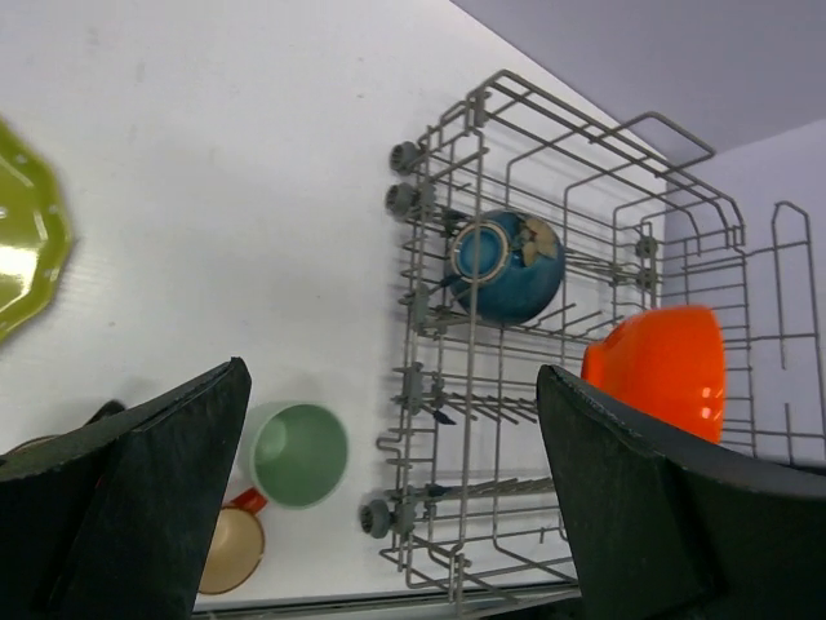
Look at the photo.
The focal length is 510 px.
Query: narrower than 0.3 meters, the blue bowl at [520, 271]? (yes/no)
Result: Yes.
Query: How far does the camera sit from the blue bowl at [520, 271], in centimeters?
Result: ~46.8 centimeters.
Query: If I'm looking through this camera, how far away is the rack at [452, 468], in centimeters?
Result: ~56.8 centimeters.
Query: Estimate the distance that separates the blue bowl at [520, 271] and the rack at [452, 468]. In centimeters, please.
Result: ~24.1 centimeters.
